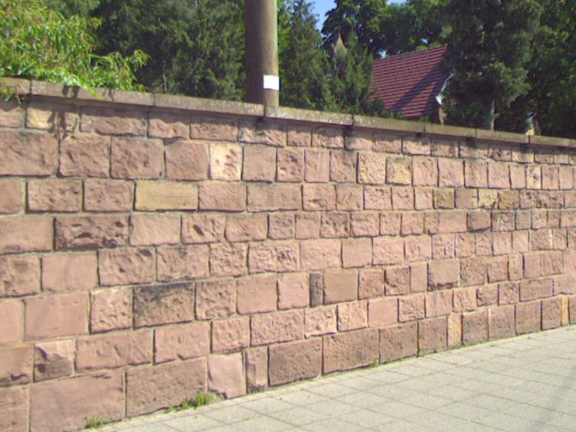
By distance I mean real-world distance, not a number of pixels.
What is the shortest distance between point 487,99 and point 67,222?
15.2 m

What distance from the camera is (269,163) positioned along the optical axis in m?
5.36

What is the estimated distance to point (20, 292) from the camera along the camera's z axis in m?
4.14

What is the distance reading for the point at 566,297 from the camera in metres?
8.15

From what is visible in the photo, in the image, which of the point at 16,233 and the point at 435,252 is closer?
the point at 16,233

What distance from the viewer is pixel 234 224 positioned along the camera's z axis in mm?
5126

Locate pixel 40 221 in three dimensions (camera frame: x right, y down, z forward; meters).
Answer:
(-1.39, 0.03, 4.20)

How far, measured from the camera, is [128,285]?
4.60 m

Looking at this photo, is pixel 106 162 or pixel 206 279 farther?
pixel 206 279

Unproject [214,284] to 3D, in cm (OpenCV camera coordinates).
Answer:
(-49, 44, 502)

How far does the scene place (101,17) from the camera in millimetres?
6516

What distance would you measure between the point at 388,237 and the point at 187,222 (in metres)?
2.00

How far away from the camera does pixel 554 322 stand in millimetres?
7938

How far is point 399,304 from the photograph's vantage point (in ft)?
20.7

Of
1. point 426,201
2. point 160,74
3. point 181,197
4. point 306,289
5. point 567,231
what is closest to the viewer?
point 181,197

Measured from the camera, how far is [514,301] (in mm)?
7492

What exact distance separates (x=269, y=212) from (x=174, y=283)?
0.91 m

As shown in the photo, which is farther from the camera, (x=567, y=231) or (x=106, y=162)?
(x=567, y=231)

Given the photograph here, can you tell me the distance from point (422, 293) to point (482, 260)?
911 millimetres

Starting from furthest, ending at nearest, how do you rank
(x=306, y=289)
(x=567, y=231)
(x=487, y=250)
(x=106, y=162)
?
(x=567, y=231), (x=487, y=250), (x=306, y=289), (x=106, y=162)

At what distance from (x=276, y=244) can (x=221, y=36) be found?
20325 mm

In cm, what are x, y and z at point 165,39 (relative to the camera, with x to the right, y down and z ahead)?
(-418, -581, 2546)

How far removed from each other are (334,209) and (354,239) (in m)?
0.31
